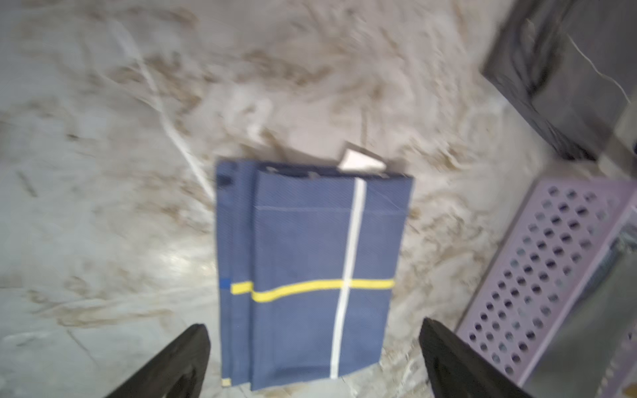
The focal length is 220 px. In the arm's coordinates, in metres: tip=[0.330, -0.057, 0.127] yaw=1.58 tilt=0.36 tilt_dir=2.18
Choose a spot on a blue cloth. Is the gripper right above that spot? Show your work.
Blue cloth: pixel (284, 208)
Going straight down, the gripper lands at: (279, 232)
Offset right in the picture ≈ 0.004 m
Offset up in the picture ≈ 0.021 m
Picture right, in the arm's axes = (cos(yaw), sin(yaw)) = (cos(1.58), sin(1.58)) = (-0.009, 1.000)
Picture up, in the arm's axes = (-sin(yaw), cos(yaw)) = (-1.000, -0.009)
Move = offset right × picture right + offset up × picture up = 0.004 × (-0.009, 1.000) + 0.021 × (-1.000, -0.009) = (-0.021, 0.004) m
Target = tip + move = (0.330, -0.057) + (-0.021, 0.004) = (0.309, -0.053) m
Length of the move = √((-0.021)² + 0.004²) = 0.021 m
Lined up (within 0.02 m)? 0.021 ≥ 0.02, so no
